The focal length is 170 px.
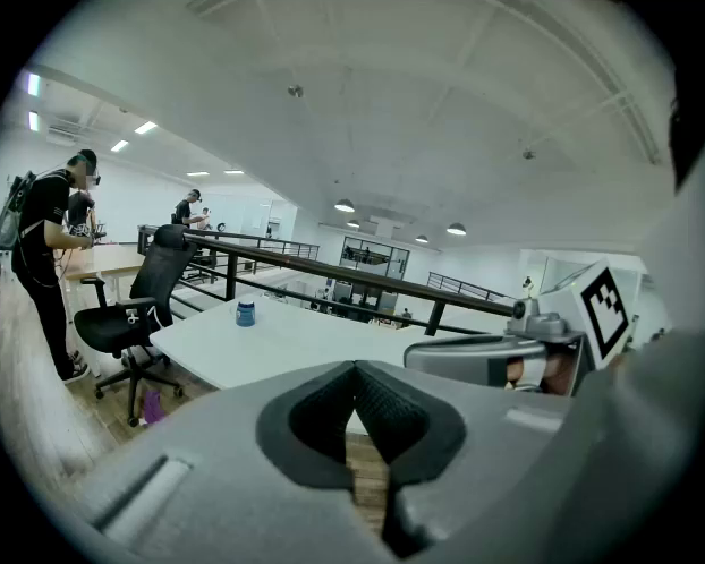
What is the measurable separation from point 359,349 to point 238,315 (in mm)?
497

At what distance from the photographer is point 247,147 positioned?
2170 millimetres

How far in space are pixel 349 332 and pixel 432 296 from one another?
0.535 metres

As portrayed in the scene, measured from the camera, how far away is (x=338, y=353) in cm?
60.5

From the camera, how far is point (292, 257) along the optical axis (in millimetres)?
1021

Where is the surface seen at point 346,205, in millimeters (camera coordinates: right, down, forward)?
(-172, -2066, 4376)

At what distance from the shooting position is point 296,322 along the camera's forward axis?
0.759 meters

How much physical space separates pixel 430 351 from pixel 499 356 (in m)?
0.048

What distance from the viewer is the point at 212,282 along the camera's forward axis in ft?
8.487

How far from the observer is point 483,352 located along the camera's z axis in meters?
0.092

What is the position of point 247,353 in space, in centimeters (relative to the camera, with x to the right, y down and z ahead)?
(-32.9, 22.6, 46.7)

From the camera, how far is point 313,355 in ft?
1.846

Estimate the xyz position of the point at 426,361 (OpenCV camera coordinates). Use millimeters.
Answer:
(55, 60, 114)

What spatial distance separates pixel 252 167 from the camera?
8.477 ft

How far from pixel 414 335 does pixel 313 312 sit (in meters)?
0.591

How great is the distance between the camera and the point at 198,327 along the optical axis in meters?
0.484
